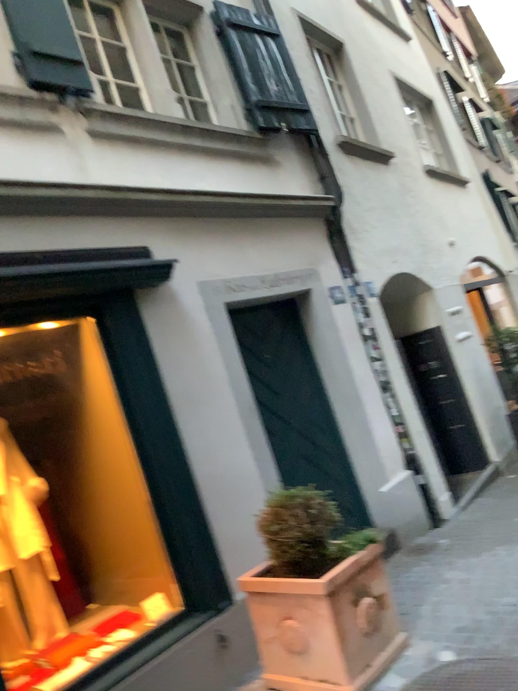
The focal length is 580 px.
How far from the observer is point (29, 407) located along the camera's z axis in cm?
291

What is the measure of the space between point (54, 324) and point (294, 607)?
1.87 metres

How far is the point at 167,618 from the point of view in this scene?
3.22 metres

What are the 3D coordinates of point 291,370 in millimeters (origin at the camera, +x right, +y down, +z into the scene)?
(271, 254, 4648)

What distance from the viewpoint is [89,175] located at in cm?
342

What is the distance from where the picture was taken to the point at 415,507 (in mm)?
4777

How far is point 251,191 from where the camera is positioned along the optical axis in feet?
14.6

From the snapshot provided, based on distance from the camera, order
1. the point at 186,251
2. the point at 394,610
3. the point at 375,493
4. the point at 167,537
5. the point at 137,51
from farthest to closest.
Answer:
the point at 375,493 → the point at 137,51 → the point at 186,251 → the point at 394,610 → the point at 167,537

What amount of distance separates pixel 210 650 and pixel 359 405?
91.3 inches

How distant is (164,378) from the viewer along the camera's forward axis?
11.3 feet

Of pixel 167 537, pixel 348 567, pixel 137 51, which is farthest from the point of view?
pixel 137 51

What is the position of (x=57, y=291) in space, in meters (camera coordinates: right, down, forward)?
(-1.04, -0.24, 2.99)

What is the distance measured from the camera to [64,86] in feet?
11.3

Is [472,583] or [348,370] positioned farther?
[348,370]

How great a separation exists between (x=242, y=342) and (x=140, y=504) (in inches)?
54.9

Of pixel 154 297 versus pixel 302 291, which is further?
pixel 302 291

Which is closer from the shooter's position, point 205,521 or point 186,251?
point 205,521

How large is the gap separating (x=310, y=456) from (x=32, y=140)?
2949 millimetres

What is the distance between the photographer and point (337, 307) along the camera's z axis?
16.3ft

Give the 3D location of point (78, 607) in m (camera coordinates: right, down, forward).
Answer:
(-1.08, 1.62, 3.49)

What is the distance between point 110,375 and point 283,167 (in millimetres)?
2628

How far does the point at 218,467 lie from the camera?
3.56 metres

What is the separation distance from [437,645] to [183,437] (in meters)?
1.72
